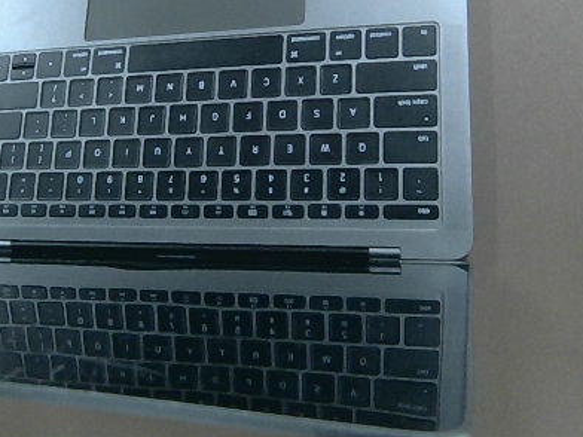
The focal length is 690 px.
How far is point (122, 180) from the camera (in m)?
0.384
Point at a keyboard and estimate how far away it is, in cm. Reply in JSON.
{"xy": [308, 124], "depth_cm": 35.9}
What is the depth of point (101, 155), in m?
0.391
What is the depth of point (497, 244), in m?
0.327
